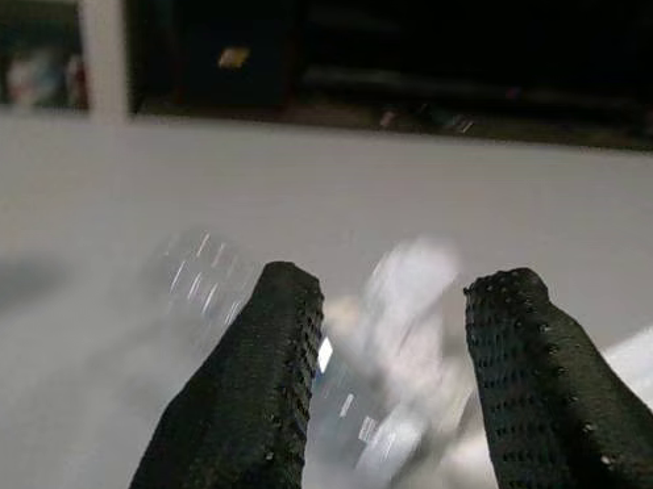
Estimate the true distance between the surface at column 73, row 337 and the surface at column 25, row 368.
Answer:
approximately 28 mm
Depth of the surface at column 141, row 318 from the viewer?
Answer:
approximately 300 mm
how far between the surface at column 188, row 401 and the surface at column 557, row 314
Answer:
approximately 53 mm
For this image, determine the depth of the surface at column 566, row 377.
Answer:
approximately 65 mm
Which is closer to the camera if you compare the surface at column 25, row 368 and the surface at column 557, row 314?
Answer:
the surface at column 557, row 314
the depth at the surface at column 73, row 337?
Answer:
approximately 282 mm
Please determine how far apart the surface at column 141, row 318 and the surface at column 566, row 377 are.
Answer:
approximately 271 mm
How far off is the surface at column 45, row 7 from whoever took this picture?
Answer:
approximately 1006 mm
